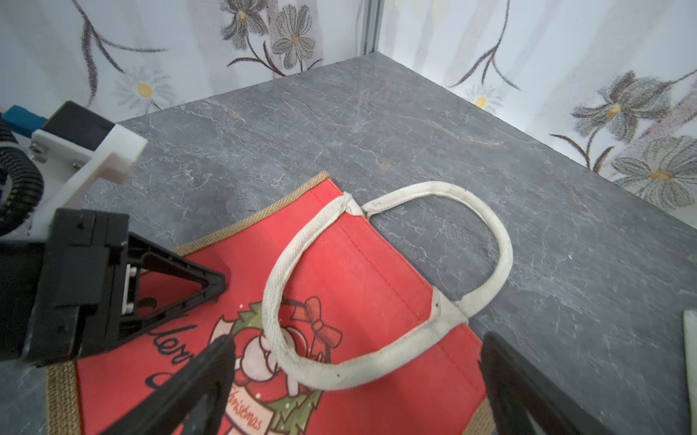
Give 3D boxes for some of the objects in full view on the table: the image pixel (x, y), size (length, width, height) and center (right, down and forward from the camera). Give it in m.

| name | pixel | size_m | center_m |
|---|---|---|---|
| white object | [445, 315] | [0.291, 0.155, 0.020] | [0.060, 0.032, 0.252] |

